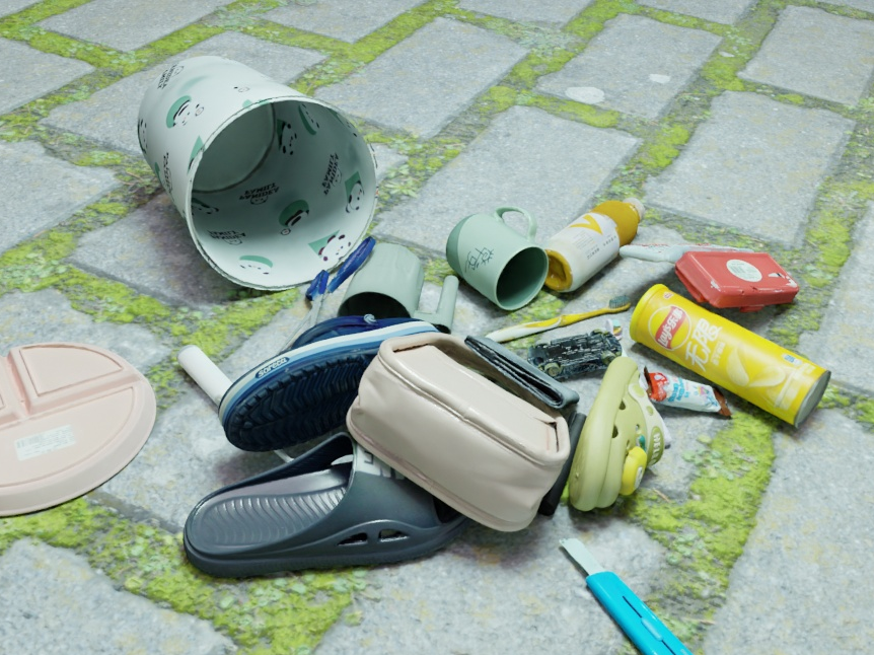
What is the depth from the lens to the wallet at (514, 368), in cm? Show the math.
Opposite edges: (466, 337), (572, 405)
Real size across the line of sight ≈ 12.8 cm
Size in pixels = √((572 - 466)² + (405 - 337)²) = 126 px
Focal length ≈ 930 px
Depth = focal length × real size / size in pixels = 930 × 12.8 / 126 = 94.5 cm
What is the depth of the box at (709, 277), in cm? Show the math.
Opposite edges: (621, 256), (791, 277)
Real size across the line of sight ≈ 20.4 cm
Size in pixels = √((791 - 621)² + (277 - 256)²) = 171 px
Depth = focal length × real size / size in pixels = 930 × 20.4 / 171 = 110.9 cm
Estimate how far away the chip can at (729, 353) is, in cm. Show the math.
Opposite edges: (637, 302), (819, 401)
Real size across the line of sight ≈ 22.5 cm
Size in pixels = √((819 - 637)² + (401 - 302)²) = 207 px
Depth = focal length × real size / size in pixels = 930 × 22.5 / 207 = 101.1 cm
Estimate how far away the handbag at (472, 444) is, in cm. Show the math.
Opposite edges: (367, 366), (551, 489)
Real size across the line of sight ≈ 20.9 cm
Size in pixels = √((551 - 367)² + (489 - 366)²) = 221 px
Depth = focal length × real size / size in pixels = 930 × 20.9 / 221 = 88.0 cm
